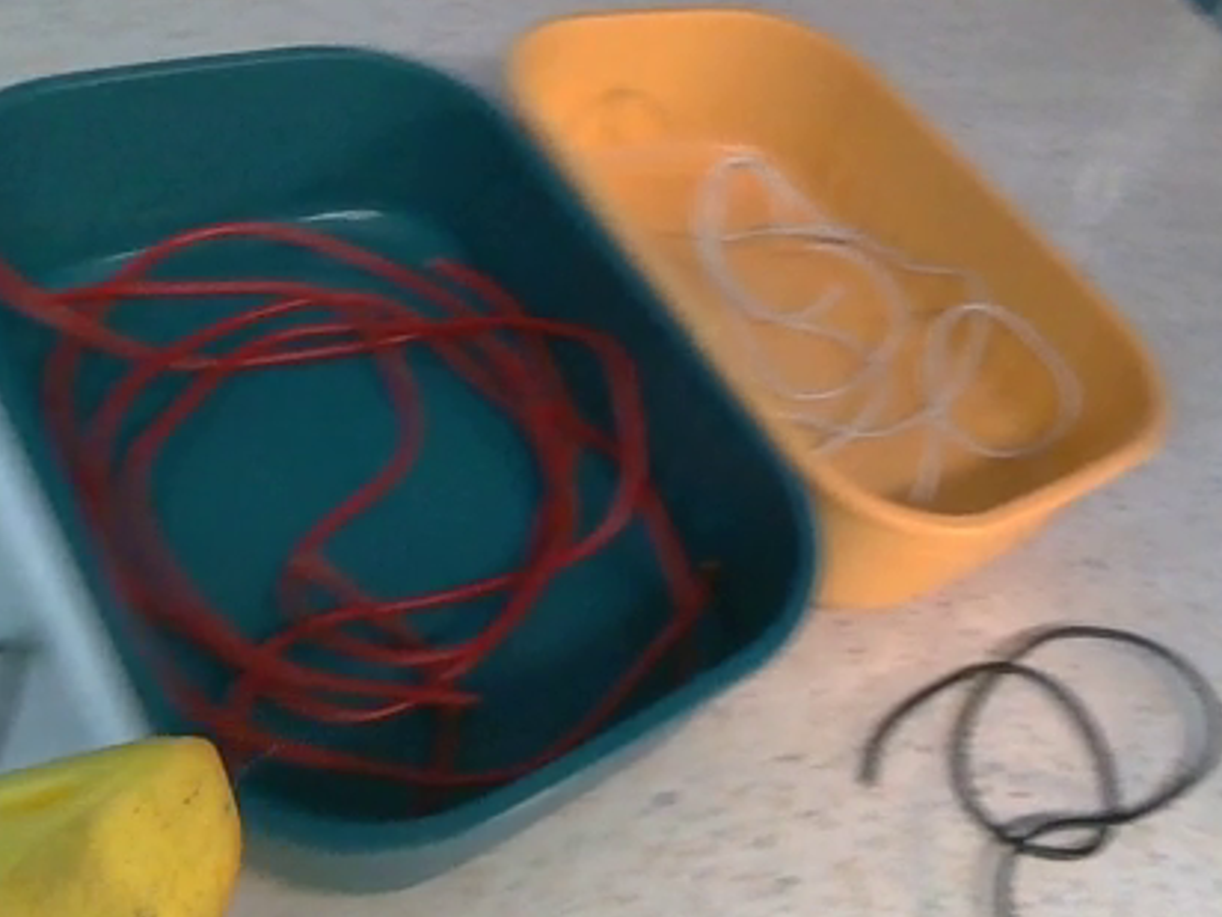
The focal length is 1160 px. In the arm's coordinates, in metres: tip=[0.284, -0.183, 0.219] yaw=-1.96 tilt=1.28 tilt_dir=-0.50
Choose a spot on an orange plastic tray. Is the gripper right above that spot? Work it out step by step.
Orange plastic tray: at (639, 99)
Spot straight below the gripper: below the picture
Gap right in the picture ≈ -0.011 m
Gap up in the picture ≈ 0.367 m
Picture right, in the arm's axes = (cos(yaw), sin(yaw)) = (cos(-1.96), sin(-1.96)) = (-0.379, -0.925)
Picture up, in the arm's axes = (-sin(yaw), cos(yaw)) = (0.925, -0.379)
Move = gap right * picture right + gap up * picture up = -0.011 * (-0.379, -0.925) + 0.367 * (0.925, -0.379) = (0.344, -0.129) m
New position = tip + move = (0.284, -0.183) + (0.344, -0.129) = (0.628, -0.312) m
Distance to move = sqrt(0.344^2 + (-0.129)^2) = 0.367 m
Lined up (within 0.02 m)? 0.367 >= 0.02, so no
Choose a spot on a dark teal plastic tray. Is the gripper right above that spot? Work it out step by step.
Dark teal plastic tray: at (360, 143)
Spot straight below the gripper: below the picture
Gap right in the picture ≈ -0.099 m
Gap up in the picture ≈ 0.287 m
Picture right, in the arm's axes = (cos(yaw), sin(yaw)) = (cos(-1.96), sin(-1.96)) = (-0.379, -0.925)
Picture up, in the arm's axes = (-sin(yaw), cos(yaw)) = (0.925, -0.379)
Move = gap right * picture right + gap up * picture up = -0.099 * (-0.379, -0.925) + 0.287 * (0.925, -0.379) = (0.303, -0.017) m
New position = tip + move = (0.284, -0.183) + (0.303, -0.017) = (0.587, -0.200) m
Distance to move = sqrt(0.303^2 + (-0.017)^2) = 0.303 m
Lined up (within 0.02 m)? 0.303 >= 0.02, so no
